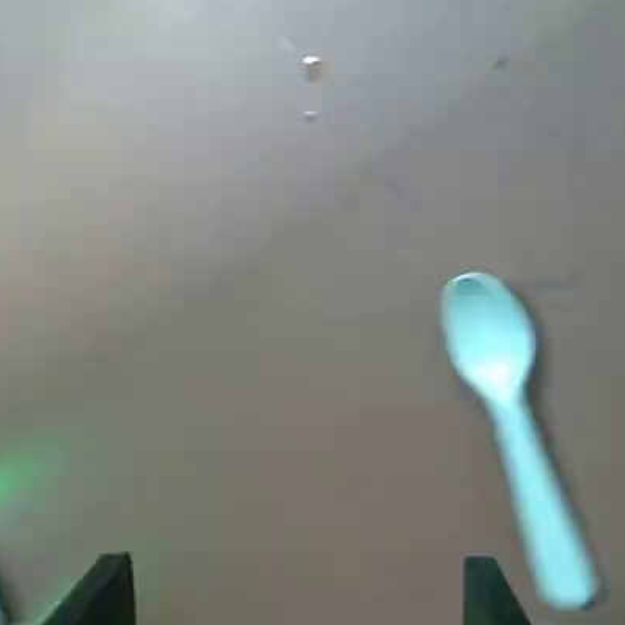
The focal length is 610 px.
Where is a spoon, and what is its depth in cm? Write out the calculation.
Position in the image: (514, 427)
Edge pixels: (473, 272), (559, 609)
Apparent span = √((559 - 473)² + (609 - 272)²) = 348 px
Physical span ≈ 16.1 cm
Depth = focal length · physical span / apparent span = 610 · 16.1 / 348 = 28.2 cm
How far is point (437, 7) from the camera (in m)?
0.23
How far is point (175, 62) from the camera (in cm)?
29.6
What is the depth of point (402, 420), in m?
0.29
